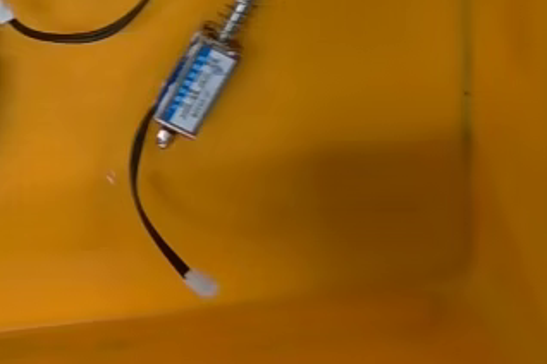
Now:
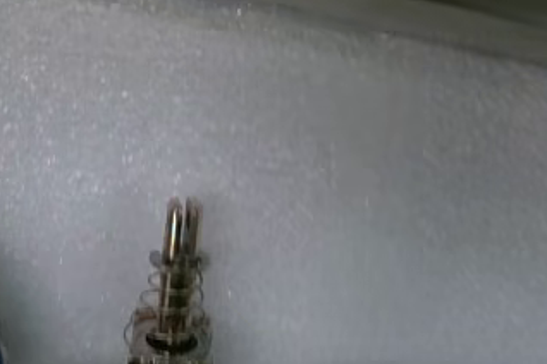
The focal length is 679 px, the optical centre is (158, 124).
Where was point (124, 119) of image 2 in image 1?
out of view
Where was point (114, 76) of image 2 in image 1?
out of view
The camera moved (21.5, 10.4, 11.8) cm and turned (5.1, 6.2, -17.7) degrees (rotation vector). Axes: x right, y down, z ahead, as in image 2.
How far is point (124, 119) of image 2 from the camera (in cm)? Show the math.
Match in image 1: out of view, so can't triangulate
Estimated depth: about 11.2 cm
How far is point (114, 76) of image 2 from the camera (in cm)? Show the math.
Match in image 1: out of view, so can't triangulate
Estimated depth: about 11.0 cm
